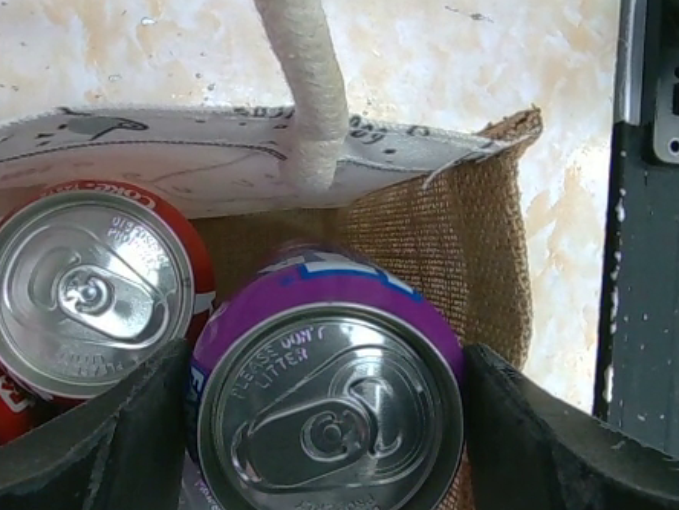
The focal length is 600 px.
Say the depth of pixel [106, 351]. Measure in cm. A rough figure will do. The camera is 15 centimeters from pixel [106, 351].
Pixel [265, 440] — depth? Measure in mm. Depth: 115 millimeters.
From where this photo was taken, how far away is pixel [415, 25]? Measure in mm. Around 304 millimeters.
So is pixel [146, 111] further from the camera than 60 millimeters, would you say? yes
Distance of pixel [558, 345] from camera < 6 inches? no
